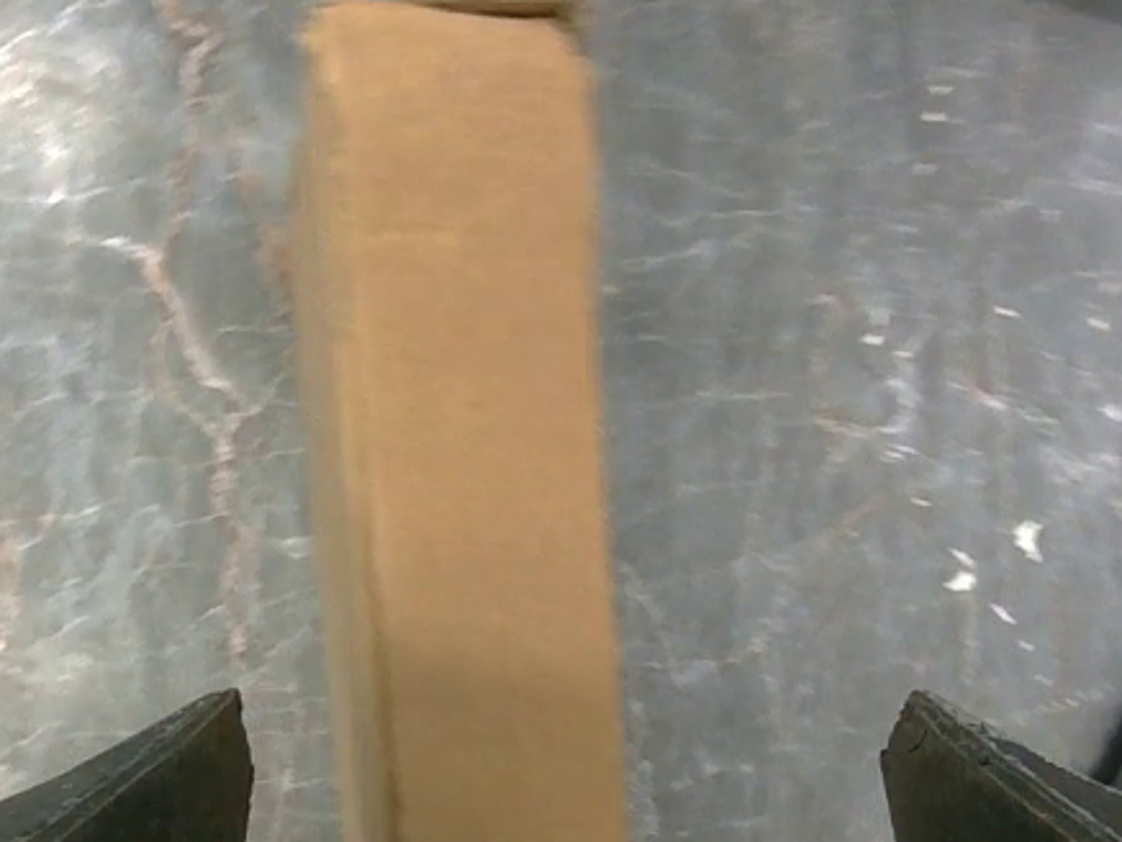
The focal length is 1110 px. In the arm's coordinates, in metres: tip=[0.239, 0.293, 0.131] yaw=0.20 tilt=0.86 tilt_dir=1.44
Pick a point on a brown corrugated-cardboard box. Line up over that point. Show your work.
Brown corrugated-cardboard box: at (442, 255)
Spot straight below the gripper: (565, 710)
Gap right in the picture: about -0.020 m
Gap up in the picture: about 0.055 m
Picture right, in the arm's axes = (cos(yaw), sin(yaw)) = (cos(0.20), sin(0.20)) = (0.980, 0.199)
Picture up, in the arm's axes = (-sin(yaw), cos(yaw)) = (-0.199, 0.980)
Move = gap right * picture right + gap up * picture up = -0.020 * (0.980, 0.199) + 0.055 * (-0.199, 0.980) = (-0.031, 0.050) m
Target = tip + move = (0.239, 0.293) + (-0.031, 0.050) = (0.208, 0.343) m
Length of the move = sqrt((-0.031)^2 + 0.050^2) = 0.059 m
Lined up already (within 0.02 m)? 0.059 >= 0.02, so no
